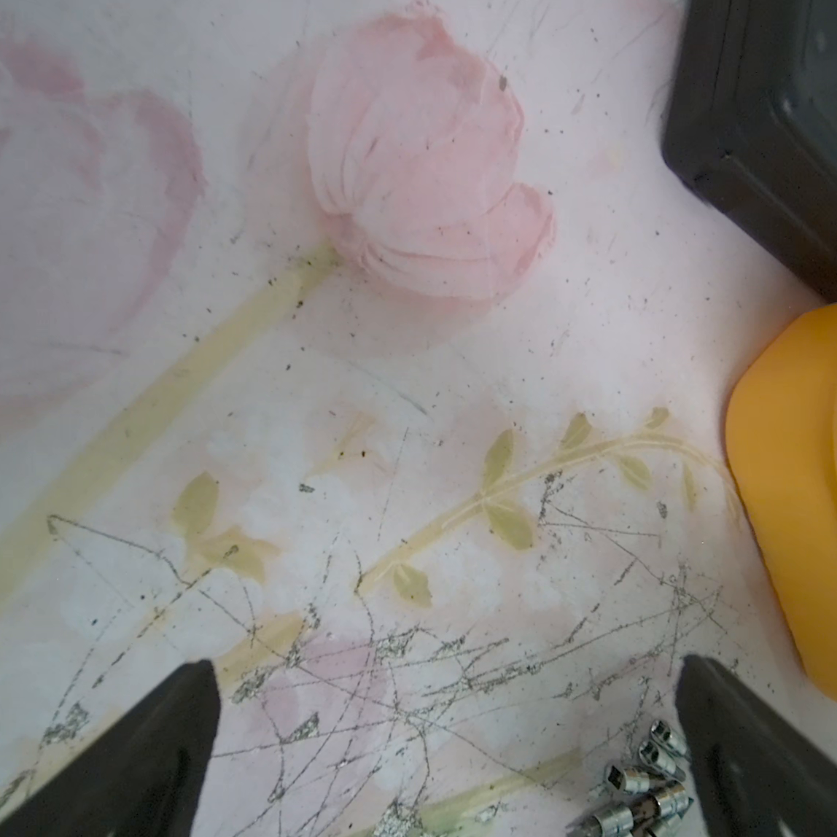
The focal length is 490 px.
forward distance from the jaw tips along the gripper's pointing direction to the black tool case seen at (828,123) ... 18.8 centimeters
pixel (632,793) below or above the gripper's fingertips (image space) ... Below
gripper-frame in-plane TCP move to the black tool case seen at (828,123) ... Right 17.0 centimeters, up 9.7 centimeters
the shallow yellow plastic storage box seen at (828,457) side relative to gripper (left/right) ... Right
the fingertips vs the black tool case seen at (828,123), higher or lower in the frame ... Lower
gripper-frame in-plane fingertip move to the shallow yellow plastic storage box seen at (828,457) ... Right 17.3 centimeters, down 3.0 centimeters
